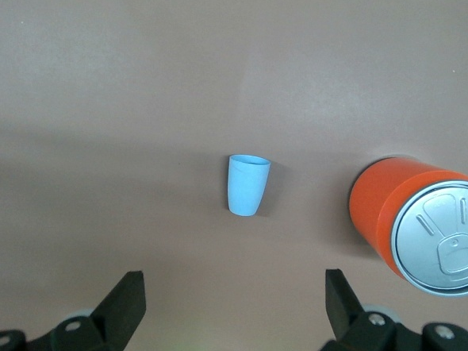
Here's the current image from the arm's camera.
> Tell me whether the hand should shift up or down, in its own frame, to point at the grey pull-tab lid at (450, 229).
Down.
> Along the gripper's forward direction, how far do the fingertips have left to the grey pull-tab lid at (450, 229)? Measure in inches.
Roughly 9.5 inches.
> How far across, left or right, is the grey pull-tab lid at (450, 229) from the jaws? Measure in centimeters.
Right: 27.7 centimeters.
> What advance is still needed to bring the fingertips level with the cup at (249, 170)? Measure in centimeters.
Roughly 39.9 centimeters.
